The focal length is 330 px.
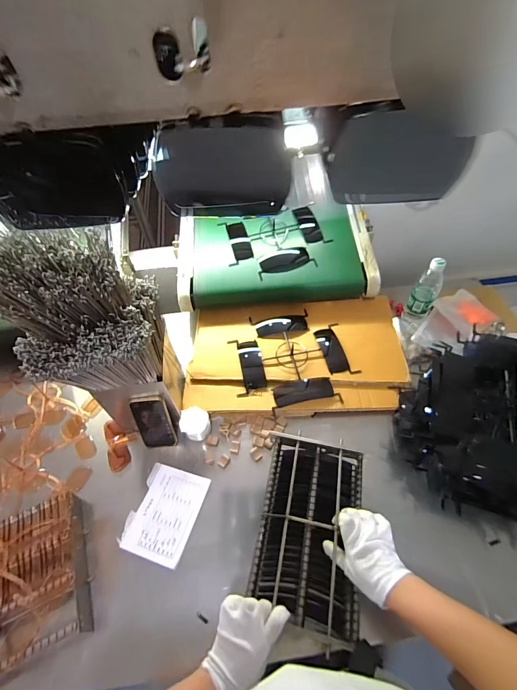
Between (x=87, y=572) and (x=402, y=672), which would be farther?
(x=402, y=672)

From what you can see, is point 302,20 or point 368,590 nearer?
point 302,20

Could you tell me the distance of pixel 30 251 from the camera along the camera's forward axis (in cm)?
48.8

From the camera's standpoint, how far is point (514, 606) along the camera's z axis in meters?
0.61

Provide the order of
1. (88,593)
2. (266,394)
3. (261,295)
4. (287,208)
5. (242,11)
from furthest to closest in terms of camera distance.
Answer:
(287,208) > (261,295) > (266,394) > (88,593) > (242,11)

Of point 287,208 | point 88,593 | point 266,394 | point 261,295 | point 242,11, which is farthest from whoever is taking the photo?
point 287,208

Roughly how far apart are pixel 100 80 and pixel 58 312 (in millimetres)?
525

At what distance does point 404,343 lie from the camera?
921mm

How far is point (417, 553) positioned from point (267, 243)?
0.91 metres

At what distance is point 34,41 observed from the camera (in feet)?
0.33

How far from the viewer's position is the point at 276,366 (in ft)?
2.85

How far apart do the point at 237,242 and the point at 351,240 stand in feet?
1.17

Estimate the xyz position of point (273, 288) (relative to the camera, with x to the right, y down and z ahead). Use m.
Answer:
(0.044, -0.163, 0.956)

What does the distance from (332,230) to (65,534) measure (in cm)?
101.9

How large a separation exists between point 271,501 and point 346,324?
0.54 meters

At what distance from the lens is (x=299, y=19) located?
0.314 ft

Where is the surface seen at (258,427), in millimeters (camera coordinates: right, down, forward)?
(-1, 202, 802)

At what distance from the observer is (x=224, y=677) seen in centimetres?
46.7

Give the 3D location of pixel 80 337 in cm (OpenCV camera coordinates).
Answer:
(-31.4, -1.3, 58.0)

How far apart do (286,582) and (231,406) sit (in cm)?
38.0

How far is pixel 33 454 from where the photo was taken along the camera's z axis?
31.45 inches

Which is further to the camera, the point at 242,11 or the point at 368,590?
the point at 368,590

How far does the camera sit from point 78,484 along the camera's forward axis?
29.46 inches
